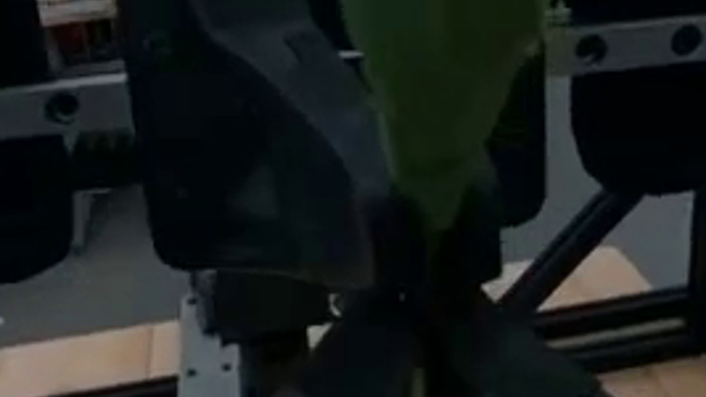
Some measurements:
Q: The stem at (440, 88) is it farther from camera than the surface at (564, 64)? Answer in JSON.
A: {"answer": false}
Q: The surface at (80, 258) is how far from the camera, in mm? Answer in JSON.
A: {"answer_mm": 2727}
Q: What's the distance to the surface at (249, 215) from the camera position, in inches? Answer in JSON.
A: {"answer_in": 5.9}
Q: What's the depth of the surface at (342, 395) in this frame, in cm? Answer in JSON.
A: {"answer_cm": 7.3}
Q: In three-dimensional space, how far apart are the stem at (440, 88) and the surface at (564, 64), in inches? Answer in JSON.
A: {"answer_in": 3.8}
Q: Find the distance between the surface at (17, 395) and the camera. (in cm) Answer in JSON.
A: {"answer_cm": 74.1}
